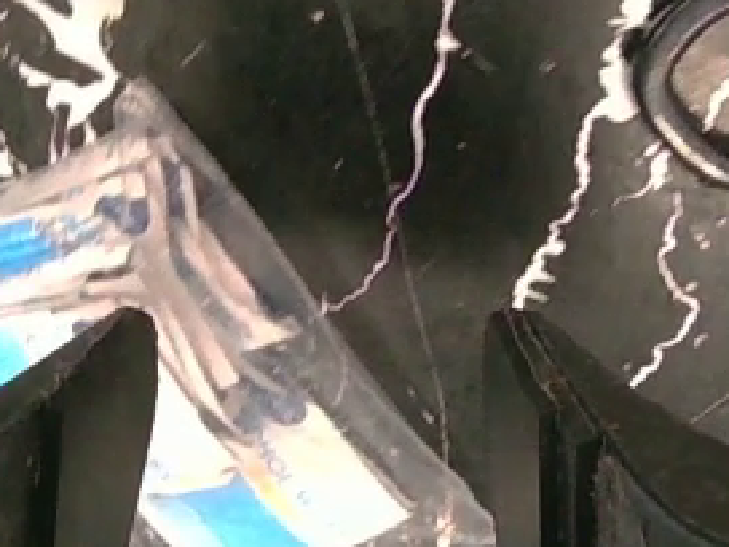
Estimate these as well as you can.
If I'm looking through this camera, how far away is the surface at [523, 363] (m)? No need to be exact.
0.12 m
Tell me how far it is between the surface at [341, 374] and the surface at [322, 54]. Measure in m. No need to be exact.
0.06 m
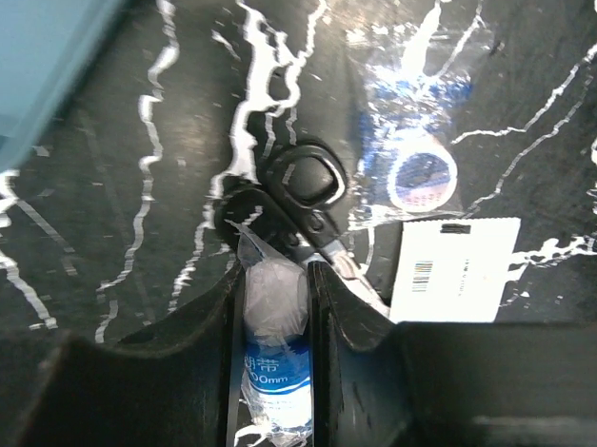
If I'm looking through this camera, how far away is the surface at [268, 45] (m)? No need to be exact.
0.14 m
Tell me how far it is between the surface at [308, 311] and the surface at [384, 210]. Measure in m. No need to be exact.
0.07 m
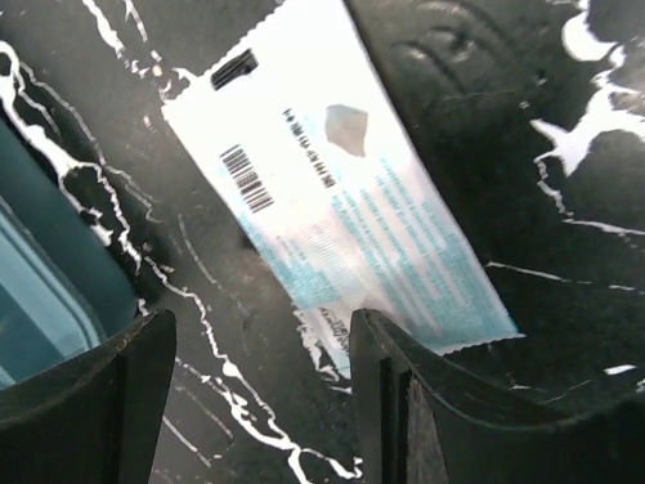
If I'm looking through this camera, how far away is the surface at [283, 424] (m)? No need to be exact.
0.19 m
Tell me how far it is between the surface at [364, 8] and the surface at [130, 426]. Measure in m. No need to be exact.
0.10 m
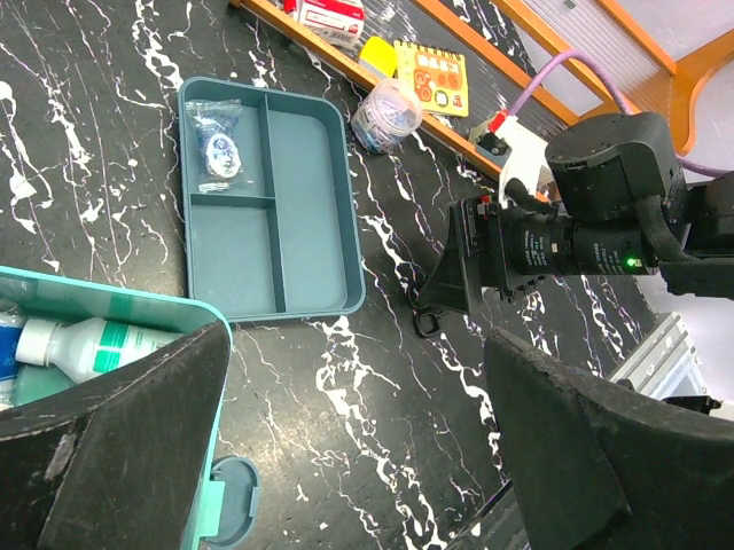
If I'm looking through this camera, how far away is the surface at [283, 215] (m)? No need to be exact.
0.42 m
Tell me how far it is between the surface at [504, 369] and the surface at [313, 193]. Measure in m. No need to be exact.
0.35 m
